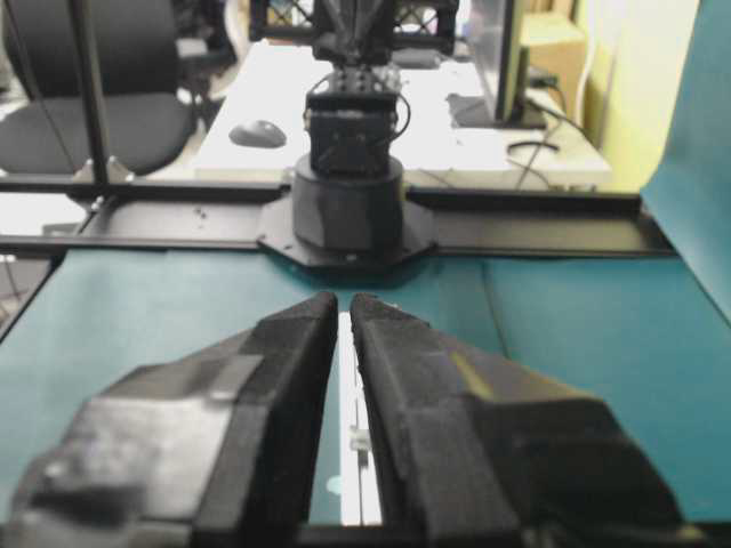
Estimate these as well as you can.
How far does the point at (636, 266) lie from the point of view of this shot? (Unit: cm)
82.7cm or so.
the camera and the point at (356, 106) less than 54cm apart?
nope
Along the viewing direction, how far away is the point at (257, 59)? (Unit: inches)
Around 64.2in.
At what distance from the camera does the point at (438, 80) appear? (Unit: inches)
That's 59.4in.
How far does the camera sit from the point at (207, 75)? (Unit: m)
It's 2.437m away.
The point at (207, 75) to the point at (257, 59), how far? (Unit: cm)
That's roughly 87.4cm.
